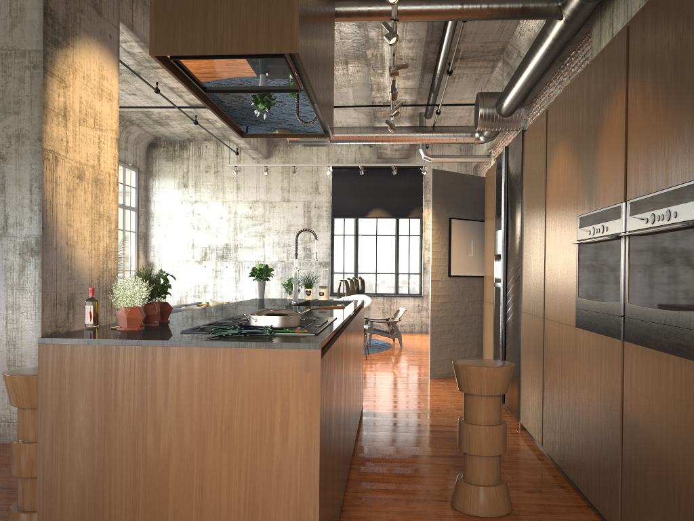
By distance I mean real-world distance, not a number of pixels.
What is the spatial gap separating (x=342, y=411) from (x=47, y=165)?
12.0 ft

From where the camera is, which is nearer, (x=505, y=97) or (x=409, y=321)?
(x=505, y=97)

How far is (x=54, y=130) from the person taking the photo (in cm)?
554

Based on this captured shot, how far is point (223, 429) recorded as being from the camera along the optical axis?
8.45ft

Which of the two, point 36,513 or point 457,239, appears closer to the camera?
point 36,513

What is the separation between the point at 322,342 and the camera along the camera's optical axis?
260 centimetres

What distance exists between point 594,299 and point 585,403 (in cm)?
72

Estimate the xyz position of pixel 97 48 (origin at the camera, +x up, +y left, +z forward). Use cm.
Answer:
(244, 262, 633)

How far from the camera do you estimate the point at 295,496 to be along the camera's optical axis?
2557 mm

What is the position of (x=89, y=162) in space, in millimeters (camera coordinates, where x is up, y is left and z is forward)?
(1209, 2650, 6189)

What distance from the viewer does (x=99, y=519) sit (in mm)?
2618

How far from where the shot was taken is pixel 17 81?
5358mm

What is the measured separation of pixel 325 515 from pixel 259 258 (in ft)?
45.9

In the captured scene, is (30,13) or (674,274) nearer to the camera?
(674,274)

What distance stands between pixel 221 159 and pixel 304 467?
1499cm

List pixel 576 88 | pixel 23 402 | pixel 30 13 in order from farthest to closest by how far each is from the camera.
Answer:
pixel 30 13 > pixel 576 88 > pixel 23 402

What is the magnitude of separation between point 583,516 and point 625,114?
2.52 meters

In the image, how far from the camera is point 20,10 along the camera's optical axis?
535cm

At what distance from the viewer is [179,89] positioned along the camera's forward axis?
10.3 m

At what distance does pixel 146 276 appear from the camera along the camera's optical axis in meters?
3.24

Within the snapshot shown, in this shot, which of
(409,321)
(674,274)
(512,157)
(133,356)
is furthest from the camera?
(409,321)

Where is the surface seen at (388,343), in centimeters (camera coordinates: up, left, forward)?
(-142, -93, 1342)

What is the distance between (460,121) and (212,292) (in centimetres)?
799
